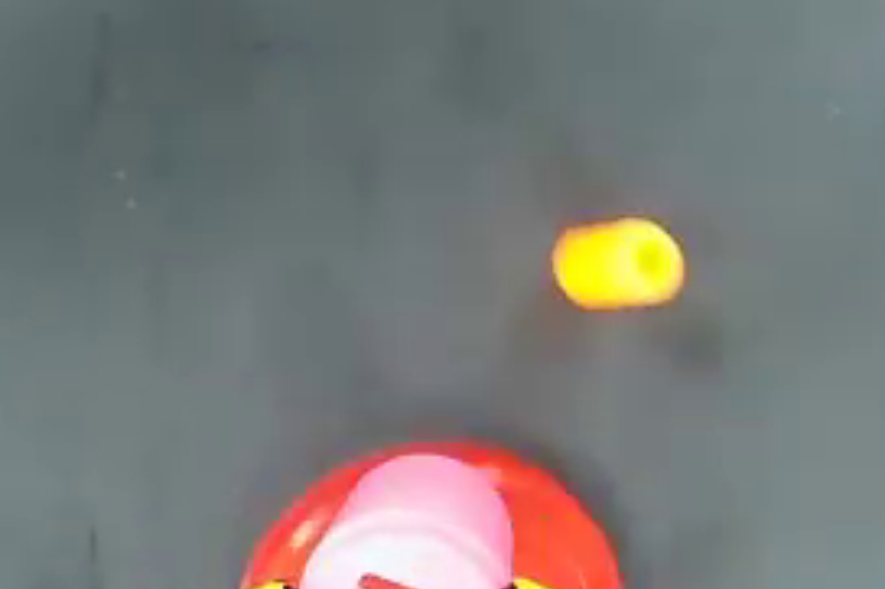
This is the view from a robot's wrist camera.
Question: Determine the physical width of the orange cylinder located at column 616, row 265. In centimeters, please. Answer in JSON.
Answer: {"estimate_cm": 3.4}

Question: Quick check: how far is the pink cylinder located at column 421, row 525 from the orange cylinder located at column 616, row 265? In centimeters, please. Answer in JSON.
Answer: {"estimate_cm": 15.8}

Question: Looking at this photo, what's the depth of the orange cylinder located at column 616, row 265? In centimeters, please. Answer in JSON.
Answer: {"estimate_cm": 25.1}

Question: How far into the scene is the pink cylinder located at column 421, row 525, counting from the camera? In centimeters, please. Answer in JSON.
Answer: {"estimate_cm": 12.6}

